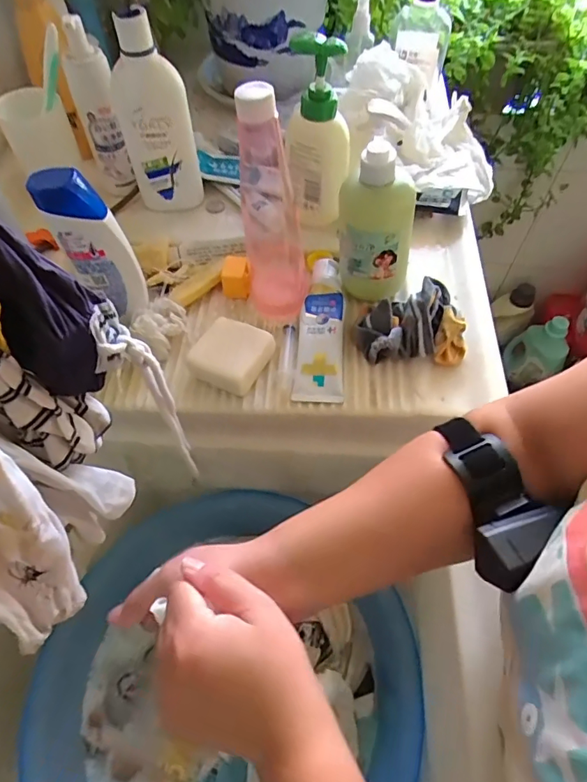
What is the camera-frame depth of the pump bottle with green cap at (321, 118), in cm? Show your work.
Edges: (317, 33), (317, 227)
Real span across the view ≈ 20.0 cm
Span in pixels = 227 − 33 = 194 px
Focal length ≈ 480 px
Depth = focal length × real span / span in pixels = 480 × 20.0 / 194 = 49.5 cm
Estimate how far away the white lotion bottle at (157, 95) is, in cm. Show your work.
Edges: (130, 6), (188, 210)
Real span across the view ≈ 22.7 cm
Span in pixels = √((188 − 130)² + (210 − 6)²) = 212 px
Depth = focal length × real span / span in pixels = 480 × 22.7 / 212 = 51.4 cm
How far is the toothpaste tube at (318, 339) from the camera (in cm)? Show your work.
Edges: (320, 258), (318, 404)
Real span across the view ≈ 14.5 cm
Span in pixels = √((320 − 318)² + (404 − 258)²) = 146 px
Depth = focal length × real span / span in pixels = 480 × 14.5 / 146 = 47.7 cm
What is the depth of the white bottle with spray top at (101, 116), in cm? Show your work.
Edges: (72, 14), (121, 195)
Real span across the view ≈ 20.8 cm
Span in pixels = √((121 − 72)² + (195 − 14)²) = 188 px
Depth = focal length × real span / span in pixels = 480 × 20.8 / 188 = 53.1 cm
